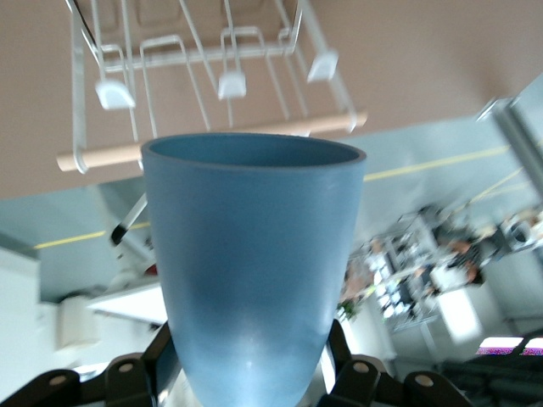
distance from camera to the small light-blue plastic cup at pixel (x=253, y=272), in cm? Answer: 9.8 centimetres
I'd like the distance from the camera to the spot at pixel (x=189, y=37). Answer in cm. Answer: 36.9 centimetres
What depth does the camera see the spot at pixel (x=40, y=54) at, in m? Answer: 0.341 metres
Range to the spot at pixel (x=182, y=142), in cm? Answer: 13.1 centimetres
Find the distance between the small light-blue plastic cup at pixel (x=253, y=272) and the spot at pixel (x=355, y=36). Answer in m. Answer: 0.431 metres
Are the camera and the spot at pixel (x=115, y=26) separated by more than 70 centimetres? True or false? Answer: false
